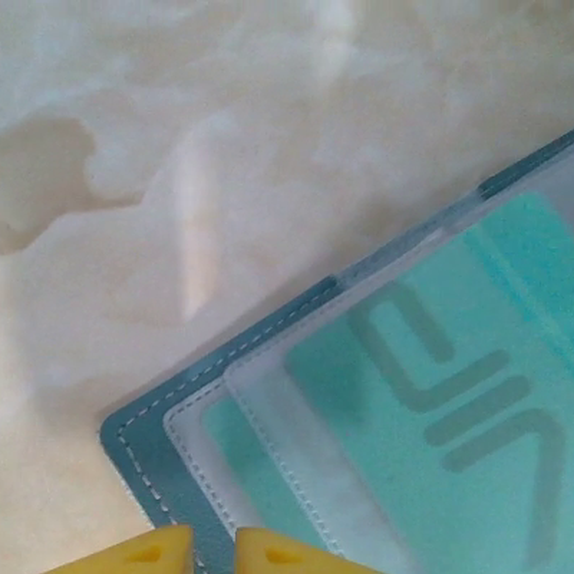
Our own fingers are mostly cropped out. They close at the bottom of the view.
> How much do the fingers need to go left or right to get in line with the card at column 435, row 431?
right 46 millimetres
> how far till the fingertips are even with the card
29 millimetres
